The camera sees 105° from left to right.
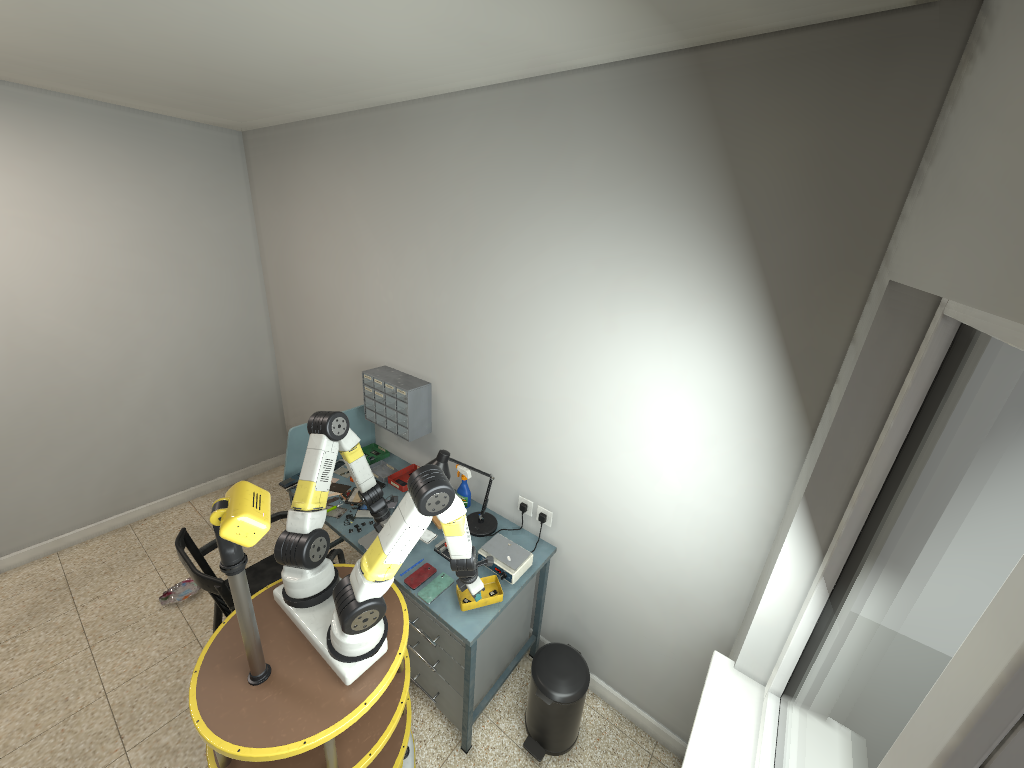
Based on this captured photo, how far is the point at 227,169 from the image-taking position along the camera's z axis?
267.6 cm

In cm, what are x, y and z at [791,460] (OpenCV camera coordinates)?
(84.7, 23.2, 119.4)

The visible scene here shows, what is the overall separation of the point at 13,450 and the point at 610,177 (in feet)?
11.388

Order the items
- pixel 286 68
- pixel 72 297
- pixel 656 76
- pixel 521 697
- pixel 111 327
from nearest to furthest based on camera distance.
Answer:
pixel 656 76
pixel 286 68
pixel 521 697
pixel 72 297
pixel 111 327

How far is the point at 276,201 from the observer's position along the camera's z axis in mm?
2633

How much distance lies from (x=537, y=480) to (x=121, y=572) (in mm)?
2641

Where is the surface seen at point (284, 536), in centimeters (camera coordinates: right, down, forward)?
(-71.6, 48.0, 123.9)

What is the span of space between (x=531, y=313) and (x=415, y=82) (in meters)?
0.989

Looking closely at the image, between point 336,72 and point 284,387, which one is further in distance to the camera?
point 284,387

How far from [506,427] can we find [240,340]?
241.0cm

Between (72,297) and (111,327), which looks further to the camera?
(111,327)

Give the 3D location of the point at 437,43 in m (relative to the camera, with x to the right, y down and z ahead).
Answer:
(-0.224, -1.025, 1.185)

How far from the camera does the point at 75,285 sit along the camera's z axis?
226.5cm

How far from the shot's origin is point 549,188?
144.6 cm

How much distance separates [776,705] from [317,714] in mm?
1225

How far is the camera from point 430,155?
68.67 inches

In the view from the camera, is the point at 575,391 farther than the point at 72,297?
No

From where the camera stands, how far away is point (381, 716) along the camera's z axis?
1.210m

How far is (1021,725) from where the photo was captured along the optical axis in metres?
0.284

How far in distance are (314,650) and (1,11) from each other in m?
2.140

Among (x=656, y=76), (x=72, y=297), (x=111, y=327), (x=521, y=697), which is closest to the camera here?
(x=656, y=76)

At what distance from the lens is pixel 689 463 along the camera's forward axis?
1.385 metres

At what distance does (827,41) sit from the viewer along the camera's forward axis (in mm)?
935
